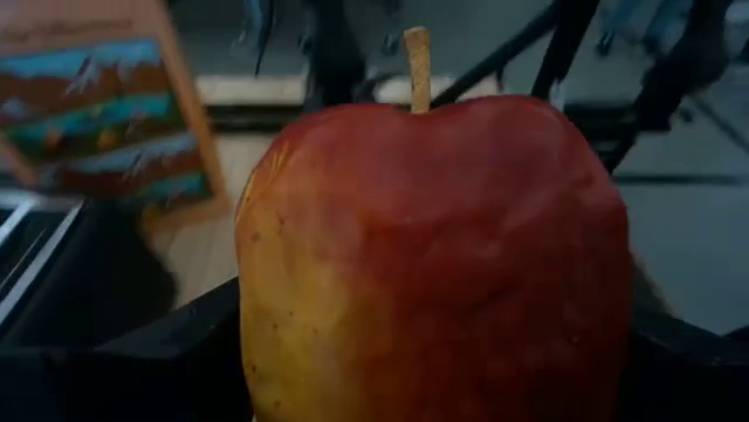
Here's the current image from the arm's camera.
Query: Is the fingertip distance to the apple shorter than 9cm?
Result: yep
